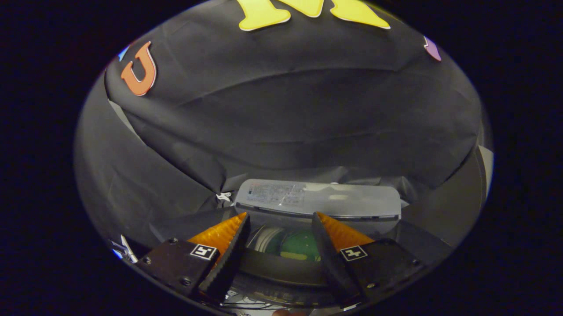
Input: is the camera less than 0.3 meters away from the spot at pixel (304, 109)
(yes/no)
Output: no
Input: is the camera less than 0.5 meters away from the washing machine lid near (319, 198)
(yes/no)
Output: yes
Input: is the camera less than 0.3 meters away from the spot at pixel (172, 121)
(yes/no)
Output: no
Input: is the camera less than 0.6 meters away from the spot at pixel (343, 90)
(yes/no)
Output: yes
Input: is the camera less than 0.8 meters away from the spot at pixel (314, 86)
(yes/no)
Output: yes
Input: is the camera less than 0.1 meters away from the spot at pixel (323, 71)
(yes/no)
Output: no
